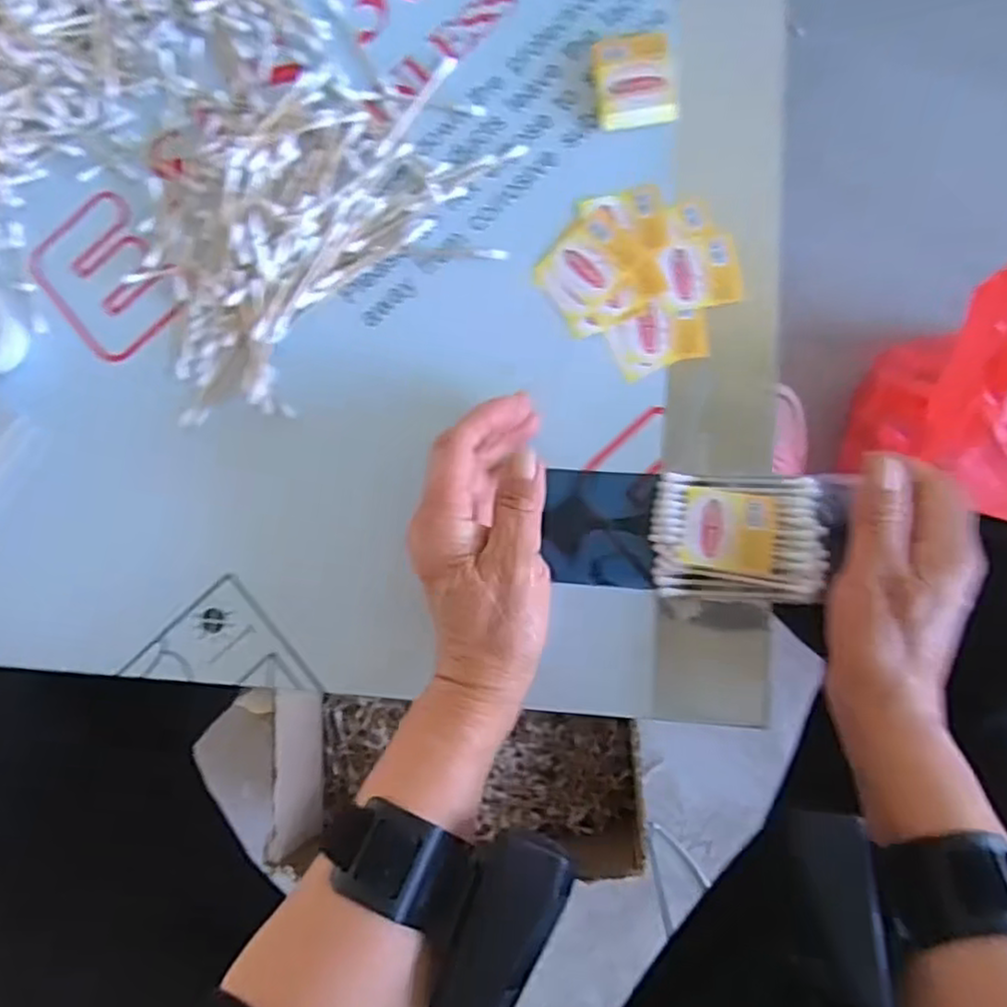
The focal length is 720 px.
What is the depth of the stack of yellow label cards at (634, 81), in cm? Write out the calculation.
Opposite edges: (633, 33), (633, 129)
Real size ≈ 5.3 cm
Size in the image = 129 - 33 = 96 px
Depth = focal length · real size / size in the image = 720 · 5.3 / 96 = 39.8 cm
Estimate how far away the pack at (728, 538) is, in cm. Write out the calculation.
Opposite edges: (648, 538), (827, 538)
Real size ≈ 8.9 cm
Size in the image = 827 - 648 = 179 px
Depth = focal length · real size / size in the image = 720 · 8.9 / 179 = 35.8 cm
